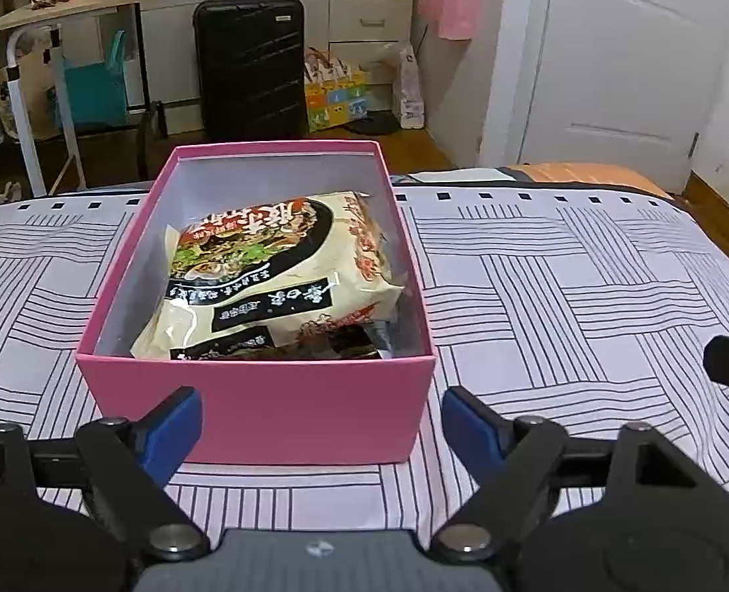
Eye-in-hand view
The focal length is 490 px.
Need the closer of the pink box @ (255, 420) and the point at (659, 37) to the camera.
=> The pink box @ (255, 420).
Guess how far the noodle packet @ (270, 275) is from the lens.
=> 0.301 m.
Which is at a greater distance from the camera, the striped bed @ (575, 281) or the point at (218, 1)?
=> The point at (218, 1).
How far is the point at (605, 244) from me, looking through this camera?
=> 0.534 m.
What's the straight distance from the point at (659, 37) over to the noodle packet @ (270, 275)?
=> 1.638 m.
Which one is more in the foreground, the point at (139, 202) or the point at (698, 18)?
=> The point at (139, 202).
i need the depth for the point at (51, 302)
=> 0.410 m.
